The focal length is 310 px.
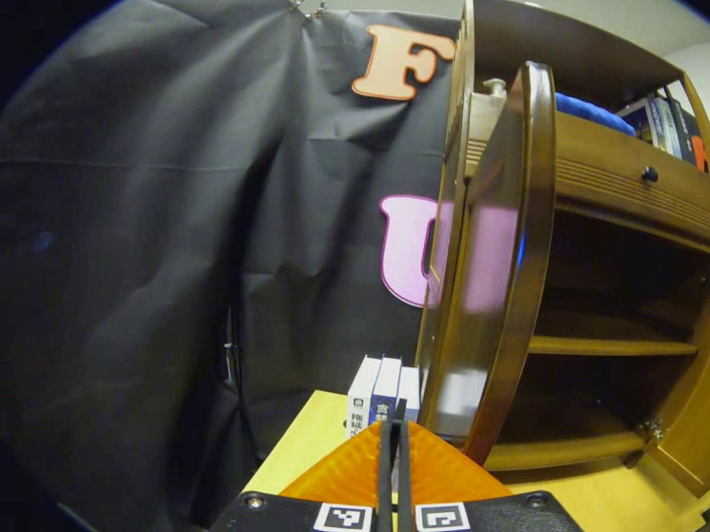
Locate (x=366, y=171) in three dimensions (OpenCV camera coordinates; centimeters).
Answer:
(2.1, -24.5, 66.5)

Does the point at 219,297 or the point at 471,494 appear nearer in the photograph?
the point at 471,494

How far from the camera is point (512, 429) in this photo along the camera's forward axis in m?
0.50

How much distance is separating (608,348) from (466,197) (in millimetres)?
333

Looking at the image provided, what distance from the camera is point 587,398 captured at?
582mm

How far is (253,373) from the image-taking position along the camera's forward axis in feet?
2.15

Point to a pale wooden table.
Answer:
[635,520]

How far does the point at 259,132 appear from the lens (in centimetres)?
52.6

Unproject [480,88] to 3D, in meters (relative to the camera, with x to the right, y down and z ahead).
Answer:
(0.294, -0.519, 0.599)

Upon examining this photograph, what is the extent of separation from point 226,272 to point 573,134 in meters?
0.62

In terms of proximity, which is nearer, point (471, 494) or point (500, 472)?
point (471, 494)

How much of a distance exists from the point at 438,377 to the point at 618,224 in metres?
0.34

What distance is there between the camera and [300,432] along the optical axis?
59.4cm

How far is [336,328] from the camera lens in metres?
0.72

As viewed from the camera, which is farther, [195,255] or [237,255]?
[237,255]

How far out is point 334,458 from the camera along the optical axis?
0.322 feet

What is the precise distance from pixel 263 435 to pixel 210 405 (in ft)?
0.60

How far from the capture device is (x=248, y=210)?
595mm
